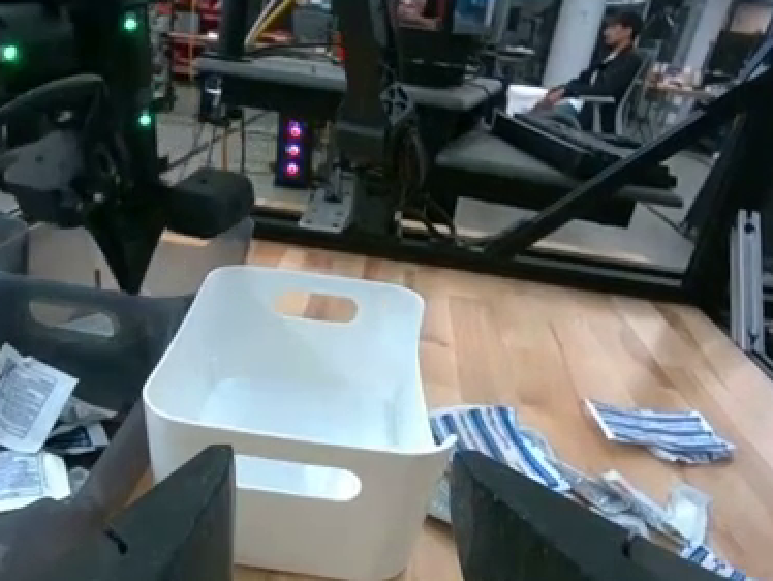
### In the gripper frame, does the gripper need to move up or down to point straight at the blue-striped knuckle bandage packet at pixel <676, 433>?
The gripper should go down.

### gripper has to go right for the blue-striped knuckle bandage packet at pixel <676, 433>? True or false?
True

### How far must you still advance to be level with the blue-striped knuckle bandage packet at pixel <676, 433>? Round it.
Still 33 centimeters.

